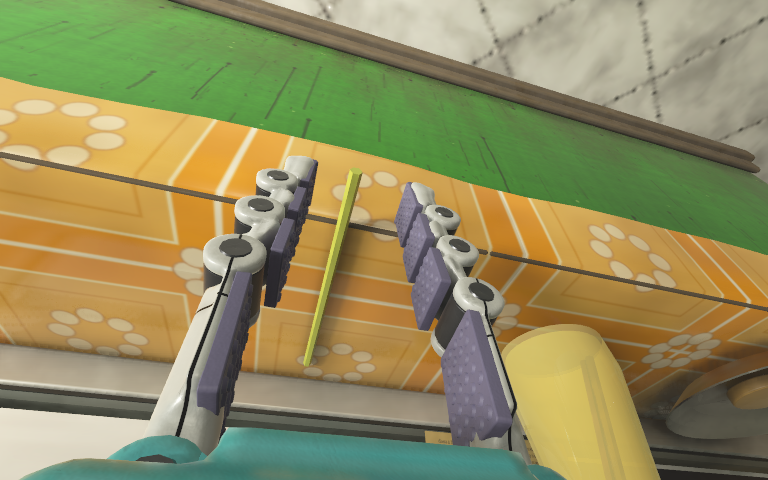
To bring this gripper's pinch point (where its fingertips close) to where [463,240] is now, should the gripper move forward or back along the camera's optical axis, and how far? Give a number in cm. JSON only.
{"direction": "back", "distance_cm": 2.3}

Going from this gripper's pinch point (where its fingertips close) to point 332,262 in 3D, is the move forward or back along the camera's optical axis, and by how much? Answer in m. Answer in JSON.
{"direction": "forward", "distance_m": 0.081}

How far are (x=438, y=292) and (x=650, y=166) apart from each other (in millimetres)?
821

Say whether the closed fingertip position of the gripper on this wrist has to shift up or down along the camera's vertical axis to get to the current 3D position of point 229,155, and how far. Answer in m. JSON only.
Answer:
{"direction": "up", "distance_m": 0.043}

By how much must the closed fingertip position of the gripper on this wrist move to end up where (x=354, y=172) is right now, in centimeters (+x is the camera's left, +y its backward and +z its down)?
(0.5, -3.7, -2.4)

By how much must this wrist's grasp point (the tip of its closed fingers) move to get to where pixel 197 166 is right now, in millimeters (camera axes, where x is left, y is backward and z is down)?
(102, -64, -33)

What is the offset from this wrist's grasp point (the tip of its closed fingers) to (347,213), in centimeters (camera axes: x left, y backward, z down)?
(1.0, -5.4, -0.3)

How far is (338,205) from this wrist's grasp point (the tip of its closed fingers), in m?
0.08

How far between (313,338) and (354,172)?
162 mm

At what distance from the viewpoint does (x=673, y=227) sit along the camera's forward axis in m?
0.52

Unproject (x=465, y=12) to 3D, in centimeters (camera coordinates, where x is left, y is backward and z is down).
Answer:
(-18.7, -80.7, -52.3)

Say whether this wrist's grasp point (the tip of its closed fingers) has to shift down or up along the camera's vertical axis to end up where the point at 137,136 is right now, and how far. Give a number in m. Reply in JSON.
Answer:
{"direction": "up", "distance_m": 0.052}

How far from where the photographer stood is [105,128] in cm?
21.4

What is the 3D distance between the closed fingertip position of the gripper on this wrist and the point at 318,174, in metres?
0.10

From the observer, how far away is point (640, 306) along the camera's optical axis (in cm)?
27.5

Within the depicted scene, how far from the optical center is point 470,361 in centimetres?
8.6

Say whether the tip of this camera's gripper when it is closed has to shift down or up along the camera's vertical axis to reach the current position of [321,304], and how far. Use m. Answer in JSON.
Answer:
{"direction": "down", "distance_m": 0.060}

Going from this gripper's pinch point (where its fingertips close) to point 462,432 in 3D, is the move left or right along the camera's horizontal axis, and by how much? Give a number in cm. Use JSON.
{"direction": "right", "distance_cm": 2.9}

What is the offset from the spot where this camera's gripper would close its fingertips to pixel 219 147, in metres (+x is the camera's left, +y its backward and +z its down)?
(0.097, -0.082, -0.049)
